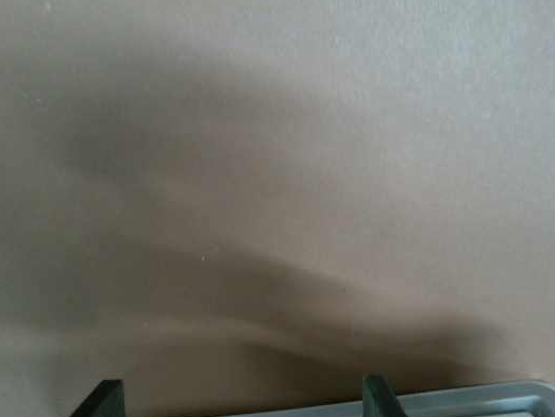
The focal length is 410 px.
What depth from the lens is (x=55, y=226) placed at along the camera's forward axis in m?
0.19

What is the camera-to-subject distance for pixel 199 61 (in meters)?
0.16

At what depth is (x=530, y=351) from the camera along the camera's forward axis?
207 mm

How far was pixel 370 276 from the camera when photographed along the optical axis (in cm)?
19.4

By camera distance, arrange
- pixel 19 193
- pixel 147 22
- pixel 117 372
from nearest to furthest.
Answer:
1. pixel 147 22
2. pixel 19 193
3. pixel 117 372

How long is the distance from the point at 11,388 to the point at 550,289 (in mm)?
289

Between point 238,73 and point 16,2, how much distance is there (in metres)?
0.09

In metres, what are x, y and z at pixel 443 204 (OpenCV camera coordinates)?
(0.073, -0.001, 0.181)

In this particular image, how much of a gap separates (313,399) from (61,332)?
0.456ft

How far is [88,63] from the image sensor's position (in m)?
0.16

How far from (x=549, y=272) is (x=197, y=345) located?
0.572ft

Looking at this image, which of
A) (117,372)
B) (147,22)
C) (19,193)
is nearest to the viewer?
(147,22)

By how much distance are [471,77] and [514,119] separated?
0.03 metres

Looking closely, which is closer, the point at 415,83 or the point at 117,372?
the point at 415,83

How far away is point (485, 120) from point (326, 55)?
0.226ft

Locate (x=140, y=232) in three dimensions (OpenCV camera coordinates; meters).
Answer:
(-0.063, 0.011, 0.188)

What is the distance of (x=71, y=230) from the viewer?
189mm

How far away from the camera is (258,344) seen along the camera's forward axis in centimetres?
20.9

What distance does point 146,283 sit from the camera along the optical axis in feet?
0.65

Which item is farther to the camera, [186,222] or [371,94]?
[186,222]

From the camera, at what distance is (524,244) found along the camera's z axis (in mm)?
186

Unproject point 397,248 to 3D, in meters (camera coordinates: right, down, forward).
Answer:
(0.055, 0.018, 0.188)
